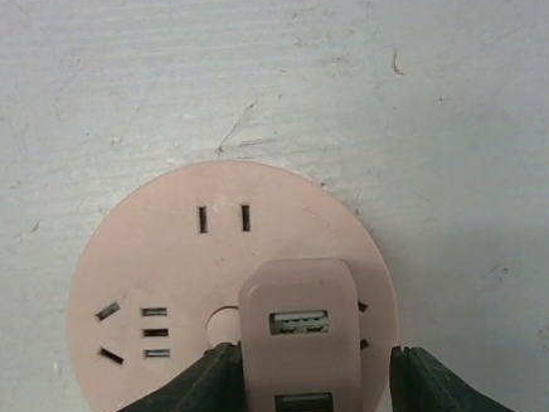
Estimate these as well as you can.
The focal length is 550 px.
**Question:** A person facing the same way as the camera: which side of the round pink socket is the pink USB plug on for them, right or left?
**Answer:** right

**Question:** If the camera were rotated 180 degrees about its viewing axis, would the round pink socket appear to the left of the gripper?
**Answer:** no

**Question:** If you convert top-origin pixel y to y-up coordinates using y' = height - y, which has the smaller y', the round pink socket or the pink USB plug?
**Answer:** the pink USB plug

